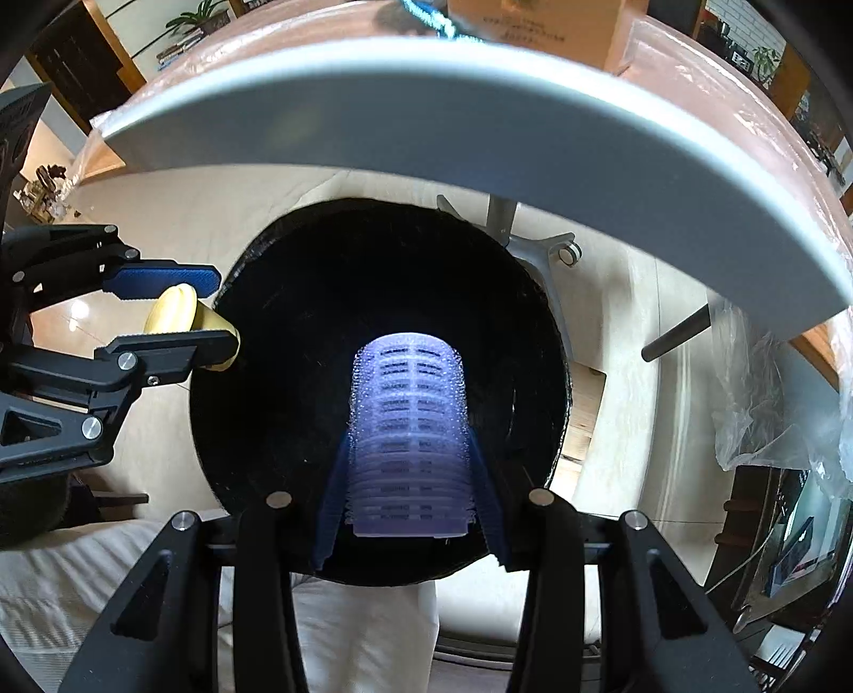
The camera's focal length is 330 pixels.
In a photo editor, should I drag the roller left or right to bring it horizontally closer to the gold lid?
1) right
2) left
2)
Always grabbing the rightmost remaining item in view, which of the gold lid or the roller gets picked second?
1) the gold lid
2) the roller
1)
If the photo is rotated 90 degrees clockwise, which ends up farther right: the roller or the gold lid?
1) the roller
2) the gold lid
2)
